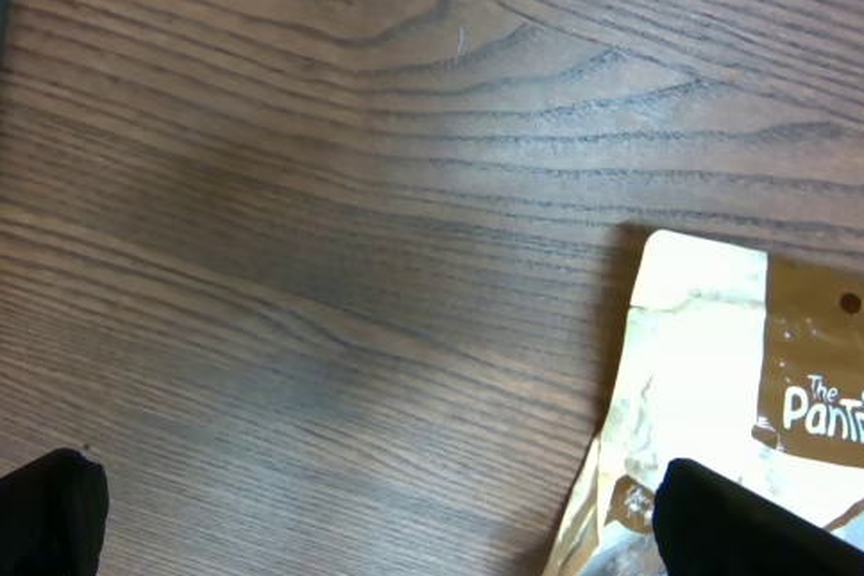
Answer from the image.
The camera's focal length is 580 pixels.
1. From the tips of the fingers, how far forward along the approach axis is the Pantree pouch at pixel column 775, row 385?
3.4 in.
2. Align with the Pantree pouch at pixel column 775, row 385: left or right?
Right.
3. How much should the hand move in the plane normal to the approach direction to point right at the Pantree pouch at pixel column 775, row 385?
5.2 in right, then 1.7 in down.
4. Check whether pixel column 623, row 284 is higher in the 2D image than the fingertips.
Yes.
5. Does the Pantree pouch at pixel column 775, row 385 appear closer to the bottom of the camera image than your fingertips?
No.
